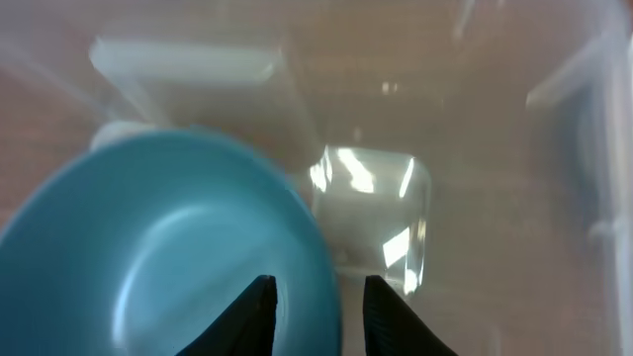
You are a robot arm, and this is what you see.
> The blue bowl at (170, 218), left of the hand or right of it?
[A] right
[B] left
B
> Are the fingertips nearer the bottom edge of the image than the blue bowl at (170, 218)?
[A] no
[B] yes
B
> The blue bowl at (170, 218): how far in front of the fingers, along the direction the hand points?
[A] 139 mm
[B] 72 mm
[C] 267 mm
B
